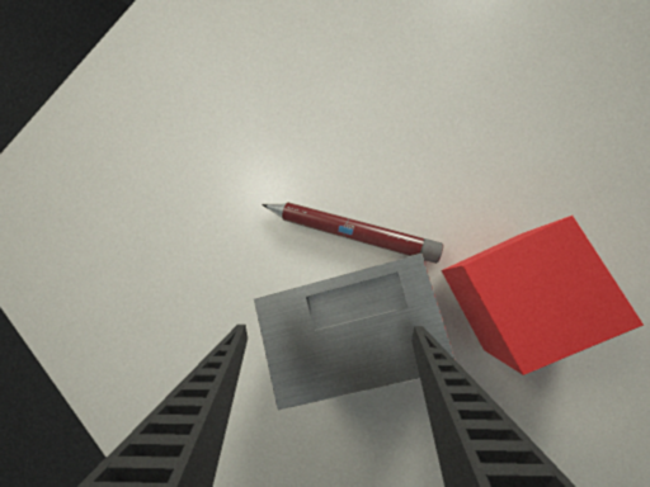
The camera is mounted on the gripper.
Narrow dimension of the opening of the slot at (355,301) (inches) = 0.7
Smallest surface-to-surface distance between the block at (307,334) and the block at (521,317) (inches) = 0.8
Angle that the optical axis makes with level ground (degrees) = 78
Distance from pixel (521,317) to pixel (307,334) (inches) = 4.3
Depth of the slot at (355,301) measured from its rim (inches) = 0.2
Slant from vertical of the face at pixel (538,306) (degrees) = 90
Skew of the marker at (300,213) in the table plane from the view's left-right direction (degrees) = 17
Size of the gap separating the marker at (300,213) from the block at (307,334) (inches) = 0.2
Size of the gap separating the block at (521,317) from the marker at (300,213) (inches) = 0.2
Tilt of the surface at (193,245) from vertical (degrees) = 90
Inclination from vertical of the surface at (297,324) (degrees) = 90
